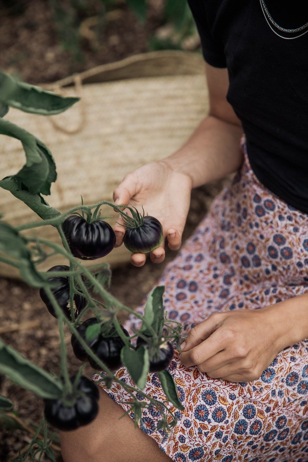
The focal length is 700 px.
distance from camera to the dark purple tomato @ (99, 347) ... 80.5 centimetres
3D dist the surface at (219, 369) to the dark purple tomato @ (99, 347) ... 26.4 centimetres
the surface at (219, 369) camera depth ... 100.6 centimetres
